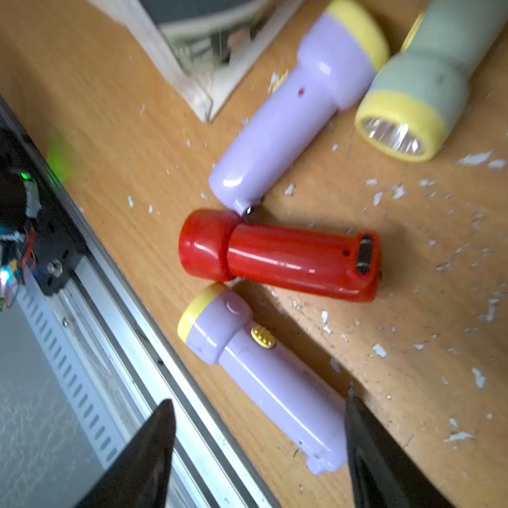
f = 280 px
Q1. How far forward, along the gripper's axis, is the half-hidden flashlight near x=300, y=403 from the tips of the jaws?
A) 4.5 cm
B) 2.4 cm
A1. A)

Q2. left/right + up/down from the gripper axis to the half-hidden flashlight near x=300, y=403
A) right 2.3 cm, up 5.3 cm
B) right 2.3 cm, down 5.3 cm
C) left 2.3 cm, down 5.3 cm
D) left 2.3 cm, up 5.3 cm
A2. B)

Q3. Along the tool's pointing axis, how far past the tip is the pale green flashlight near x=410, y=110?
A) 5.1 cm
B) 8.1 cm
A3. B)

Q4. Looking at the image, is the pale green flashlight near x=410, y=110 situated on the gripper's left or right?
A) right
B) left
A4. A)

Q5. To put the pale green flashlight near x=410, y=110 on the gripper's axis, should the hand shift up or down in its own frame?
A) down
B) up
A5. B)

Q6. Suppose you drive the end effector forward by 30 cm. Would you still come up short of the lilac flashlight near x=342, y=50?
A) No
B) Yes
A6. A)

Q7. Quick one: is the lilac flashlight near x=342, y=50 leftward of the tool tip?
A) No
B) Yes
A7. A)

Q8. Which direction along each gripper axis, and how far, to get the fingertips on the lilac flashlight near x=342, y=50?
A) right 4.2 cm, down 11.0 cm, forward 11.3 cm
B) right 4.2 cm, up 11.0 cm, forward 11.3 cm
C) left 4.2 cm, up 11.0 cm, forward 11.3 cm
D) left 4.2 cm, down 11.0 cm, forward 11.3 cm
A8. B)

